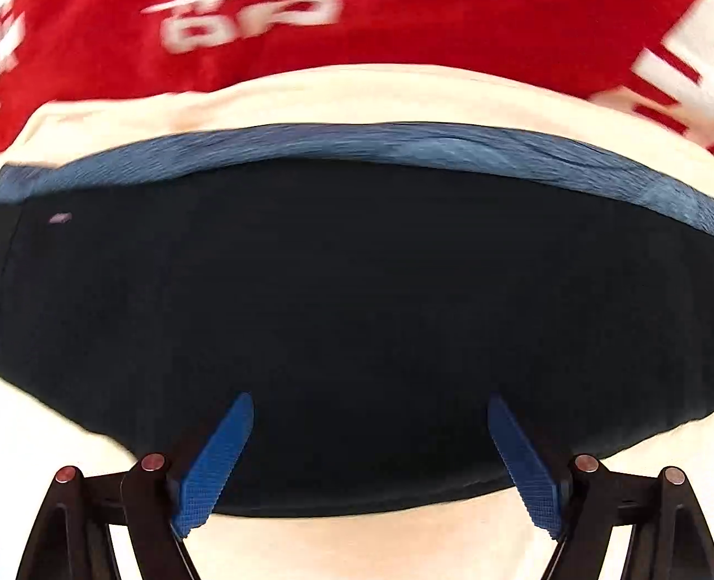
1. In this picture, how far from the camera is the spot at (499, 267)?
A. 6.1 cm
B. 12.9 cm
B
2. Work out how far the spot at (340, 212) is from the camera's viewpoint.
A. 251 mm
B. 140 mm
B
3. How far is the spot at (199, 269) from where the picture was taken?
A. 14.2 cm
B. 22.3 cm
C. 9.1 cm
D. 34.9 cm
A
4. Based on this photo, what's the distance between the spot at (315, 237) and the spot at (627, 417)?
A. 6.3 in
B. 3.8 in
A
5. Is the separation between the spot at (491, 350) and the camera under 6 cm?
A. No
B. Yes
A
